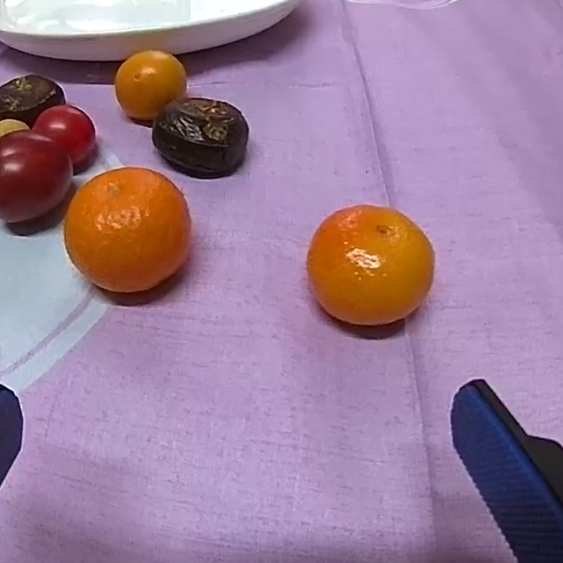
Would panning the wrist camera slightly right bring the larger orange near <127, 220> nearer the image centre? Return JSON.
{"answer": "no"}
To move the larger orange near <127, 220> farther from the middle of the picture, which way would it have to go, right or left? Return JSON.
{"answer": "left"}
